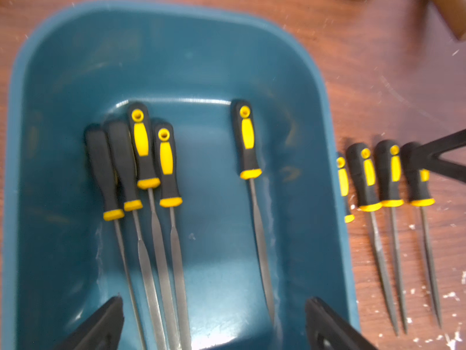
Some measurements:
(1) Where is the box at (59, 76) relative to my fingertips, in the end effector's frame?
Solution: left 3.2 inches, up 3.6 inches, forward 2.2 inches
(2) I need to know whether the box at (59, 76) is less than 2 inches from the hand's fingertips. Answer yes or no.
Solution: no
